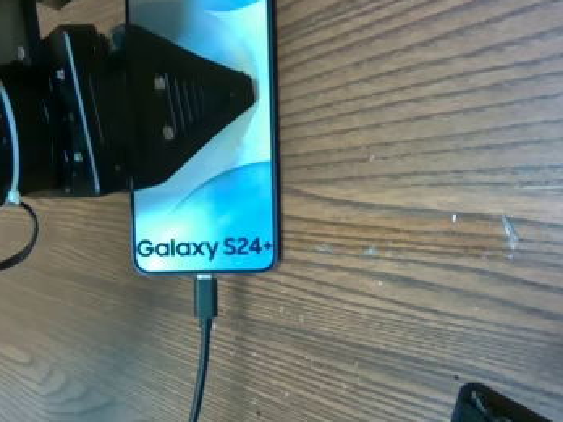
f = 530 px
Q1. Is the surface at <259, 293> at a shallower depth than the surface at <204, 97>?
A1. nope

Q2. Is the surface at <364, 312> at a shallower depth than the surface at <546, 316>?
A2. nope

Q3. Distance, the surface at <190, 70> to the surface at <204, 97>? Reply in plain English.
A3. 1.4 centimetres

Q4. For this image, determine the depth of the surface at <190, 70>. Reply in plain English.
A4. Roughly 23.1 centimetres from the viewpoint.

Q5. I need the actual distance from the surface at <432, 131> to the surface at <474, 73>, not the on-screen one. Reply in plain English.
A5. Looks like 2.7 centimetres.

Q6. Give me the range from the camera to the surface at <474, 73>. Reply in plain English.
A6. It's roughly 21.9 centimetres from the lens.

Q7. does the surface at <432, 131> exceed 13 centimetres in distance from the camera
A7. yep

